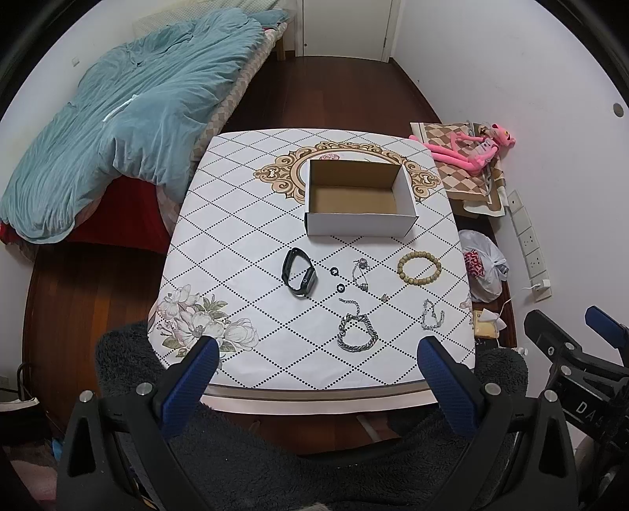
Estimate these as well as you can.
Question: Relative to the camera, is the surface at (457, 404) nearer than the surface at (386, 371)? Reply YES or NO.
Answer: YES

Question: Give the 3D distance separating the surface at (390, 230) and the surface at (386, 371). Answer in centimetres. Use a full sentence.
Answer: The direct distance between the surface at (390, 230) and the surface at (386, 371) works out to 23cm.

Question: which one is more distant the surface at (204, 157) or the surface at (256, 125)
Use a full sentence.
Answer: Between the surface at (204, 157) and the surface at (256, 125), the greater distance from the camera belongs to the surface at (256, 125).

